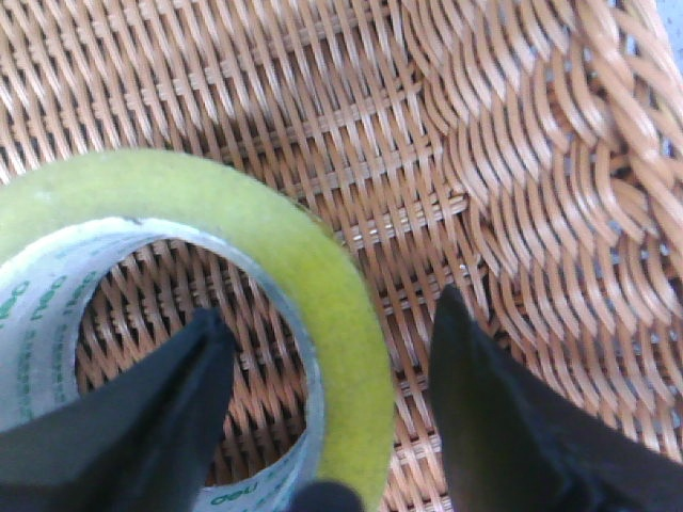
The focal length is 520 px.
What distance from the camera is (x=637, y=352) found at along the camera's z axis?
4.96 inches

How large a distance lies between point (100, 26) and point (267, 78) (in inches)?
2.22

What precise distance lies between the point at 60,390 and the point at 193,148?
0.085m

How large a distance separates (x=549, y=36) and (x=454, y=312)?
66 millimetres

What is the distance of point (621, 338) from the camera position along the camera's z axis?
0.416 ft

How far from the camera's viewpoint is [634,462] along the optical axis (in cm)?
6.8

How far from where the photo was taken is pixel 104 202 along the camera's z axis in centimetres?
11.4

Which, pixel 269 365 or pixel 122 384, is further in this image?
pixel 269 365

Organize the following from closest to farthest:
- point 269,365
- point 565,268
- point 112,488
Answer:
point 112,488
point 565,268
point 269,365

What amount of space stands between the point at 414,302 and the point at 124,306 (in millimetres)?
92

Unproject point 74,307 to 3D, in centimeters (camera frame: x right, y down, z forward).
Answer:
(-8.2, 2.3, 16.0)

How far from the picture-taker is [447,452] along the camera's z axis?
0.111 meters

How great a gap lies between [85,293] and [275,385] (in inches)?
2.56

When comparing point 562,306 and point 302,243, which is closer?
point 302,243

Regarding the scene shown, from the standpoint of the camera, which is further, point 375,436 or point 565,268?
point 565,268

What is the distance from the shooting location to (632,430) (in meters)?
0.132

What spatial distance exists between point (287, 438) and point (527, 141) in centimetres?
11.3

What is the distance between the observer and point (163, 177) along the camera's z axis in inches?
4.47

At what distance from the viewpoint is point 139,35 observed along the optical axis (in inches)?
6.67

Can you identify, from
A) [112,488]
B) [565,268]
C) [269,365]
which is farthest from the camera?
[269,365]

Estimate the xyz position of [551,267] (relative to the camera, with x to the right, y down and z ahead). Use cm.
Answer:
(5.5, 0.9, 14.0)

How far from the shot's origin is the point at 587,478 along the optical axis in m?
0.065

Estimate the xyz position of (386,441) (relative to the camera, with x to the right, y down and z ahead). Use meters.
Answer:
(0.009, 0.044, 0.112)
